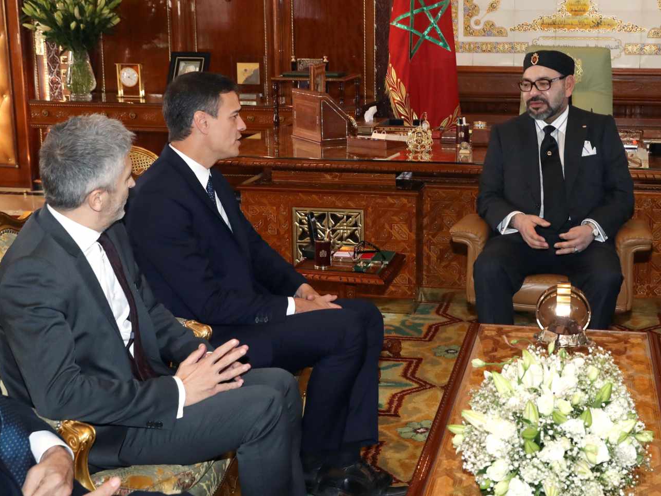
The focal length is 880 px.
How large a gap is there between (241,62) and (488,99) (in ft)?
7.04

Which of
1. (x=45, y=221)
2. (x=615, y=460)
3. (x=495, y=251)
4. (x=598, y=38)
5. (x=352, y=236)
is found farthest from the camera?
(x=598, y=38)

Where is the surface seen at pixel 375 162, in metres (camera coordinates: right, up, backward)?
(0.23, 0.44, -4.56)

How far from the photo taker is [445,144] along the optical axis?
5050mm

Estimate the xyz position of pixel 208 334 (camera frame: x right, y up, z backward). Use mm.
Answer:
(-390, -278, -2827)

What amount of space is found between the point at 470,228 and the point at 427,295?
0.95 meters

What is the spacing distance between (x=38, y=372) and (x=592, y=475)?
1297 millimetres

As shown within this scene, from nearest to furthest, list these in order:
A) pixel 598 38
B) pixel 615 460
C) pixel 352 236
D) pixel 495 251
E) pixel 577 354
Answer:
pixel 615 460 < pixel 577 354 < pixel 495 251 < pixel 352 236 < pixel 598 38

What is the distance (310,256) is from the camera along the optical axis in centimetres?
384

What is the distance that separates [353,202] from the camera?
466cm

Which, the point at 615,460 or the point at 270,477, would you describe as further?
the point at 270,477

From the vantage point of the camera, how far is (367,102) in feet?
24.0

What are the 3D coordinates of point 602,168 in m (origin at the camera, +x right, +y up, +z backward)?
(1.28, 0.37, -4.13)

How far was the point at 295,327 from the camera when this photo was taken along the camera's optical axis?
2.93 m

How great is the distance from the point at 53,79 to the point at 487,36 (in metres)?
3.78

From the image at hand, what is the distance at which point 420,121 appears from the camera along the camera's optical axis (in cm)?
524

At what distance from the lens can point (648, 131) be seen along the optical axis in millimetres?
5469

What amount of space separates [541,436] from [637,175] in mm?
2804

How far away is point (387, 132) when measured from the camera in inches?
203

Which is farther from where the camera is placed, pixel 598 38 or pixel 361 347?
pixel 598 38

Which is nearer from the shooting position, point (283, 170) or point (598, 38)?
point (283, 170)

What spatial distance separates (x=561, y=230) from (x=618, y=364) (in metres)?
1.33

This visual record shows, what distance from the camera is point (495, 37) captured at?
23.5 ft
